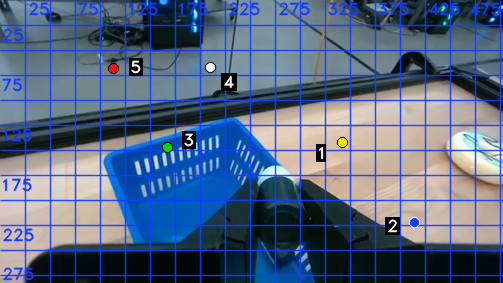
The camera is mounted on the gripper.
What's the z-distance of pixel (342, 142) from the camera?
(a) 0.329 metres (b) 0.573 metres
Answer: (a) 0.329 metres
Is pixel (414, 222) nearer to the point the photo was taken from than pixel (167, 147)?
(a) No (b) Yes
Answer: (a) No
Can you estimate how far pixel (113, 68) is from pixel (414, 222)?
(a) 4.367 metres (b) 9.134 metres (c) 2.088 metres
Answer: (c) 2.088 metres
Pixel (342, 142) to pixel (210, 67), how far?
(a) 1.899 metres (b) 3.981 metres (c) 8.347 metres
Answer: (a) 1.899 metres
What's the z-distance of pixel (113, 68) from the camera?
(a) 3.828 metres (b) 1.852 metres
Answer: (b) 1.852 metres
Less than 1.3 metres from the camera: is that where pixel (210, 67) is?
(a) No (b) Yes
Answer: (a) No
